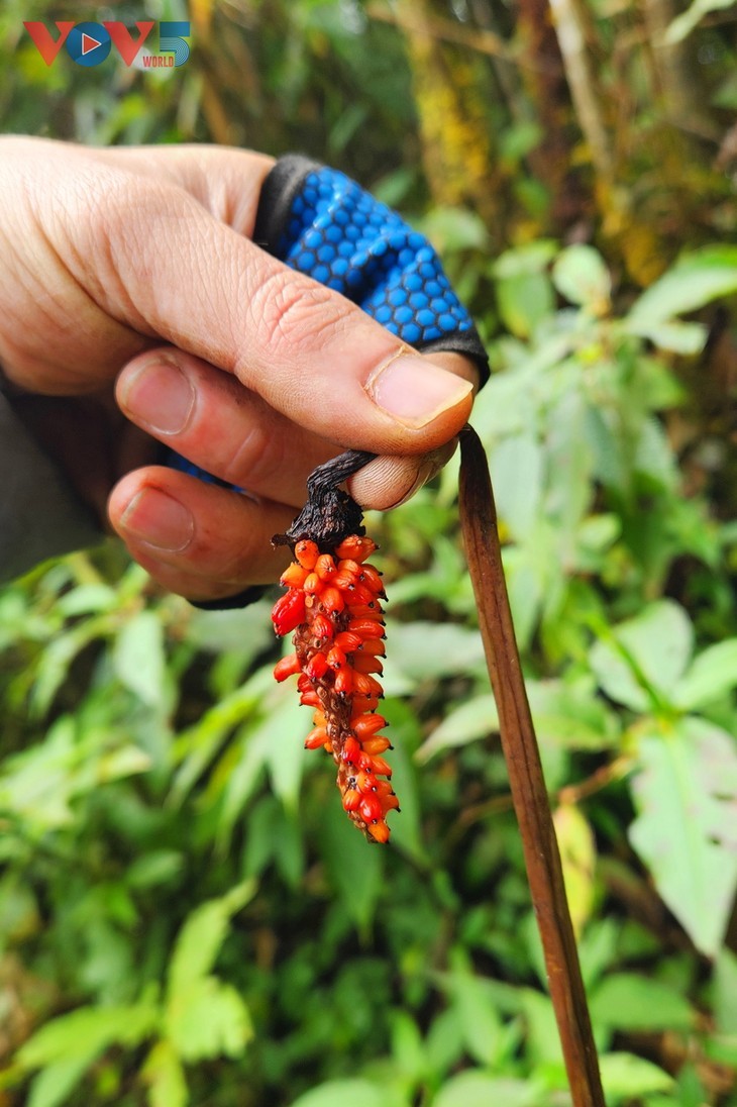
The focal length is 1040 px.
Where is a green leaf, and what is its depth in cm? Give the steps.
Location: (87, 1034)
Edges: (16, 1055), (156, 1014)
Span in pixels = sqrt((156 - 16)**2 + (1055 - 1014)**2) = 146 px
True span ~ 8.0 cm
Distance = focal length * true span / span in pixels = 1040 * 8.0 / 146 = 57.0 cm
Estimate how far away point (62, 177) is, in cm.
38.3
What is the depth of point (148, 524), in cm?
43.6
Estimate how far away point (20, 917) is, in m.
0.670
